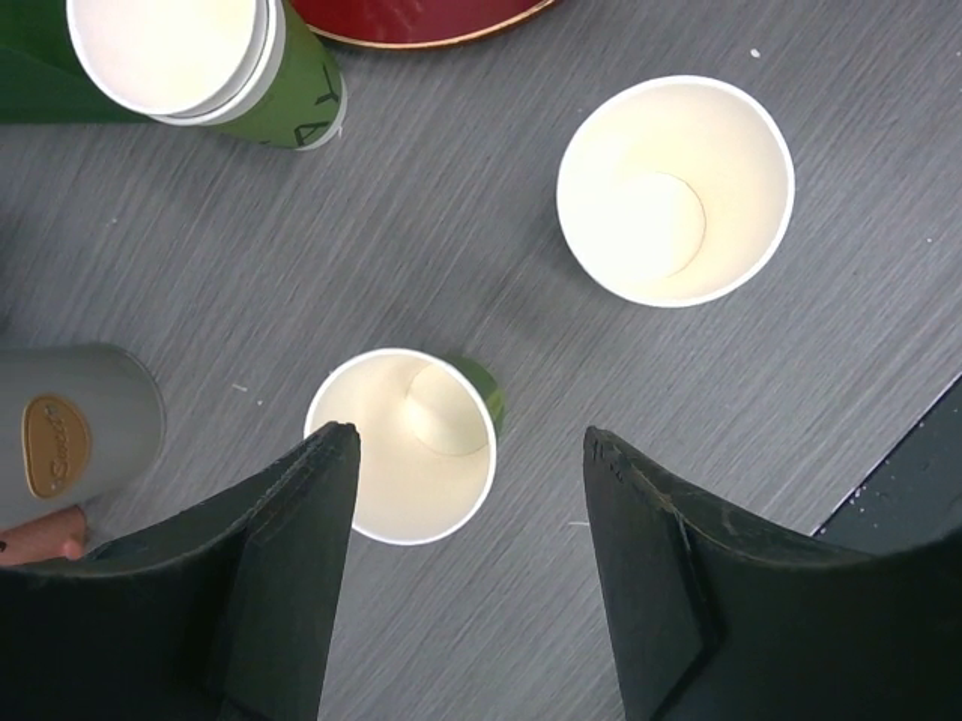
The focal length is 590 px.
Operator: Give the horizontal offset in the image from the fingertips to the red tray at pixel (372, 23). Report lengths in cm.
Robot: Looks like 6 cm left.
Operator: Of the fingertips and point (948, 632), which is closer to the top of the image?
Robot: The fingertips are nearer the top of the image than point (948, 632).
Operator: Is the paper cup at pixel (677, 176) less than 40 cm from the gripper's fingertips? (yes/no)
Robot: yes
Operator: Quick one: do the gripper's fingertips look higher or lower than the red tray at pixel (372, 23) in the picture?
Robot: The gripper's fingertips are lower in the picture.
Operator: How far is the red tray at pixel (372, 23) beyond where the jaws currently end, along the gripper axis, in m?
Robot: About 0.29 m along the axis.
